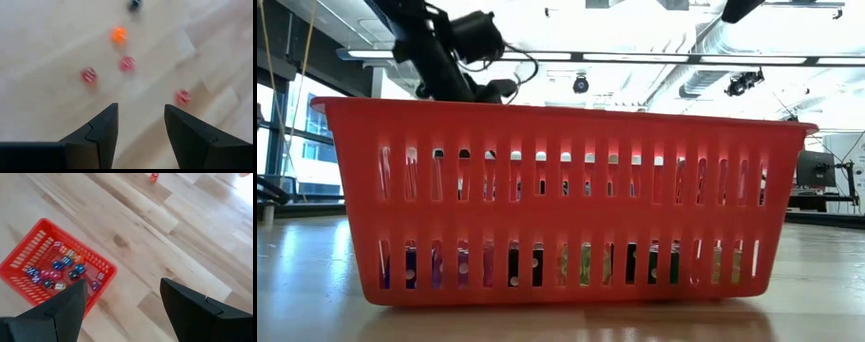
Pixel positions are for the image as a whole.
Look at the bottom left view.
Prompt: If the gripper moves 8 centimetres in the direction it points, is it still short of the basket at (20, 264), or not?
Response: yes

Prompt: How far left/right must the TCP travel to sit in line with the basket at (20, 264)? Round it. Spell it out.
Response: left seventeen centimetres

